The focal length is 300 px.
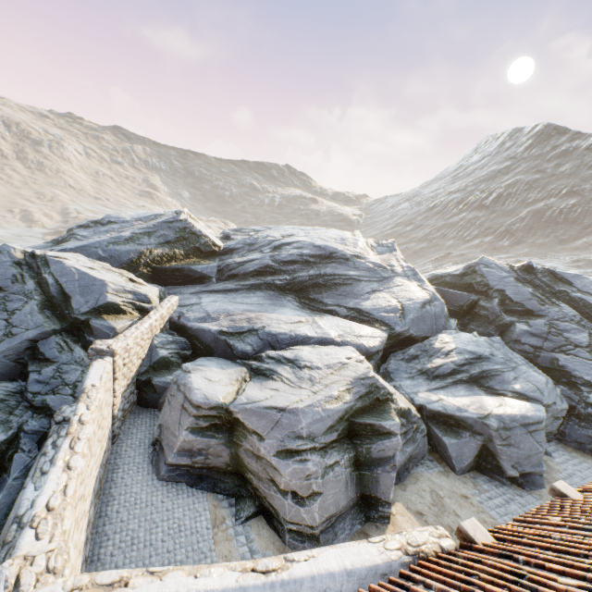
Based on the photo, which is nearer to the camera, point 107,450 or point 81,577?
point 81,577

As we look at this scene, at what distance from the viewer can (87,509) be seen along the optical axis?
19.4 feet

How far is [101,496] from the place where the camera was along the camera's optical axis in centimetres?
757

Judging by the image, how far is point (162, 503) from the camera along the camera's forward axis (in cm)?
765

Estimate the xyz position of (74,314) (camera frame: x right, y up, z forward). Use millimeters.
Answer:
(-7900, -676, 10555)

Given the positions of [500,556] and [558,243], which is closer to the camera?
[500,556]

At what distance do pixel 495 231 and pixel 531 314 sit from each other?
69.9 m

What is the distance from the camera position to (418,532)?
4.88 m

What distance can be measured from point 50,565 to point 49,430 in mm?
7007

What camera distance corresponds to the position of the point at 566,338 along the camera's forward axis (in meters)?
15.4

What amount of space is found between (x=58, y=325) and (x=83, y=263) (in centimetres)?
327

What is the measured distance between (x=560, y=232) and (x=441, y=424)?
79.4m

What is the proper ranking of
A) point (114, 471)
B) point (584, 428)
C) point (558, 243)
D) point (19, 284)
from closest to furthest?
point (114, 471) < point (19, 284) < point (584, 428) < point (558, 243)

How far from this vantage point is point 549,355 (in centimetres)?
1468

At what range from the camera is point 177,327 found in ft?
43.3

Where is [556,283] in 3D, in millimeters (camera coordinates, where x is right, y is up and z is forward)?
(16247, 779, 18469)

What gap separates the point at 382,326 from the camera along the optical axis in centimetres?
1409

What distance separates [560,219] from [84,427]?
92.2 metres

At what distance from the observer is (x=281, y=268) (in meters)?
17.3

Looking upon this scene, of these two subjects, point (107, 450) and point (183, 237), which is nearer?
point (107, 450)

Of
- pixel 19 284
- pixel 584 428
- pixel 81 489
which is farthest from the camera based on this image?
pixel 584 428

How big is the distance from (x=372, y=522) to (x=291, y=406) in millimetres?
4036

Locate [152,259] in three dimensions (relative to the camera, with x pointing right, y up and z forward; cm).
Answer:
(-790, 201, 1625)
